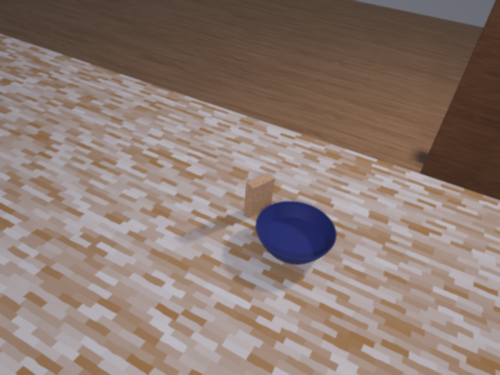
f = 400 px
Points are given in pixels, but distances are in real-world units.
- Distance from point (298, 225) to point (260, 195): 2.6 inches
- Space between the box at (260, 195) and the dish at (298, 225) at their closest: 0.6 inches
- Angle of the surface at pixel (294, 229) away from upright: 90°
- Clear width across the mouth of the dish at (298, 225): 3.9 inches
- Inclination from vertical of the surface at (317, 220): 29°
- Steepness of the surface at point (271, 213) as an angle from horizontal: 63°
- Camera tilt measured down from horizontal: 40°
